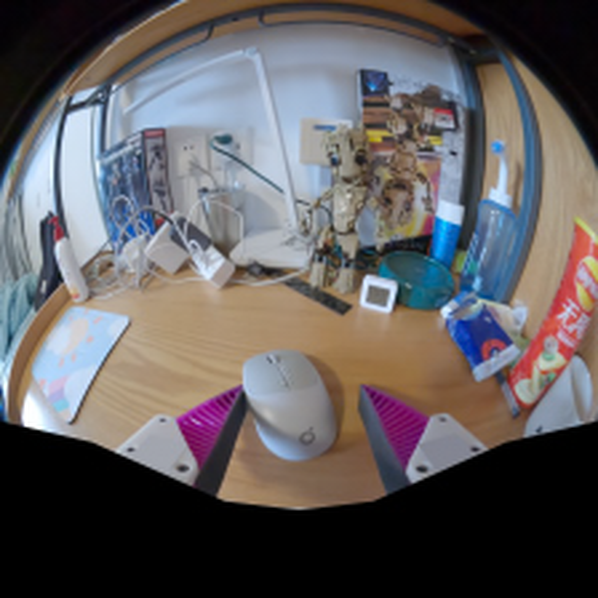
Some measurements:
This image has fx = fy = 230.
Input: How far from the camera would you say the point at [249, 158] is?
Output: Close to 39.1 cm.
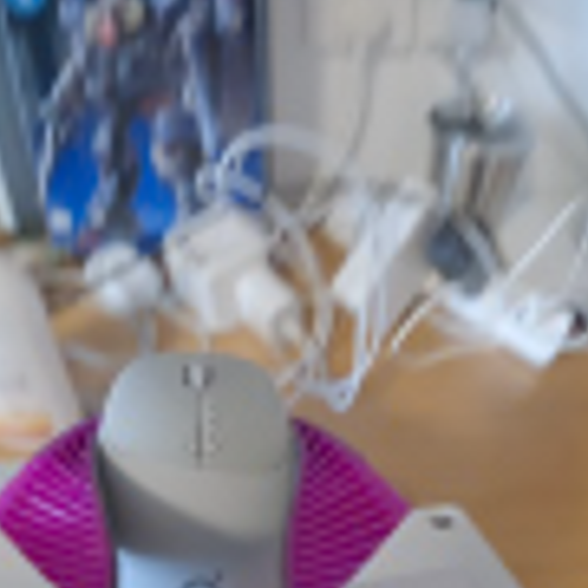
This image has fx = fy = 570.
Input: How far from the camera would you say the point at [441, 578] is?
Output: Close to 8.9 cm.
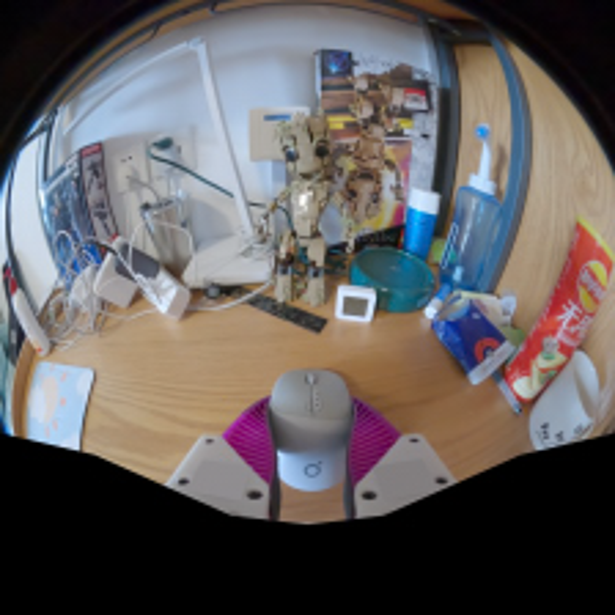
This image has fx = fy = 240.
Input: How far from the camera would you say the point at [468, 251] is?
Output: Close to 26.9 cm.
